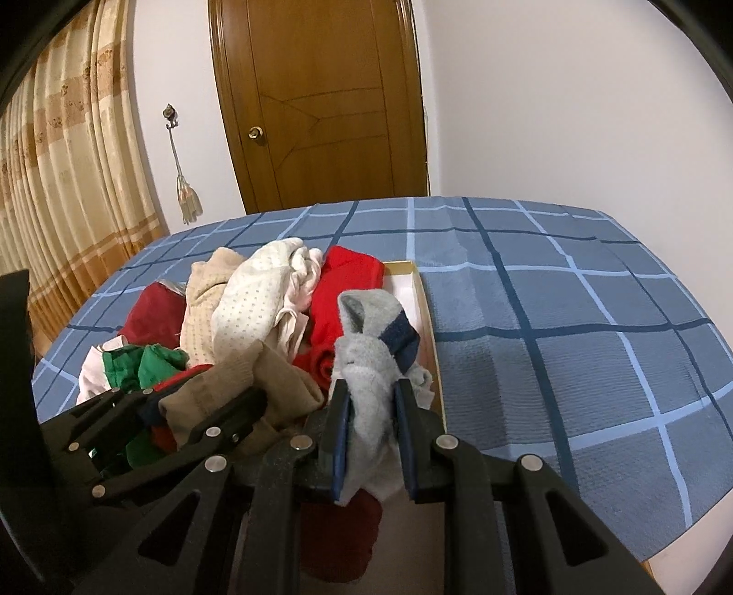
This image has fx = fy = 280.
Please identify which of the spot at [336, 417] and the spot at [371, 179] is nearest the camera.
the spot at [336, 417]

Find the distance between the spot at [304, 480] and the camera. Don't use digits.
six centimetres

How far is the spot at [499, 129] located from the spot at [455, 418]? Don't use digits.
ninety-eight centimetres

